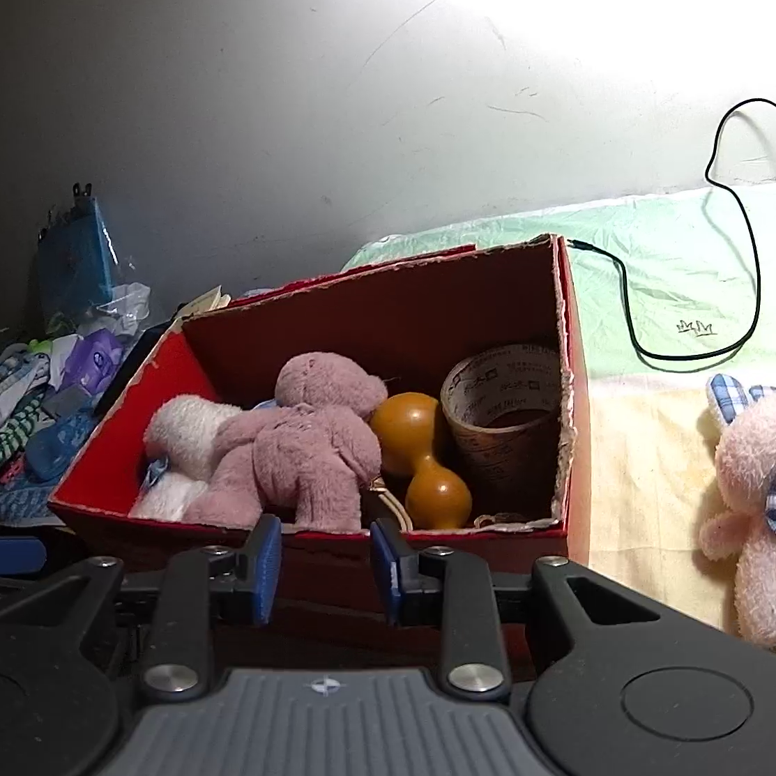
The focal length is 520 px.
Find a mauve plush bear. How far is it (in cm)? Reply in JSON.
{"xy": [302, 437], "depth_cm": 28.8}
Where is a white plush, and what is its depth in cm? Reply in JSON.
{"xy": [189, 443], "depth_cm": 31.2}
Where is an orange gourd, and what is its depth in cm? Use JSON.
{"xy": [418, 452], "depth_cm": 31.1}
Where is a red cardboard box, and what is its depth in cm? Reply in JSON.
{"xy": [106, 437], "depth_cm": 33.0}
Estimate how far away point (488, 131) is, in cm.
52.5
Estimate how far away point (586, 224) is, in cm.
49.2
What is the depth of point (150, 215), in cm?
81.0
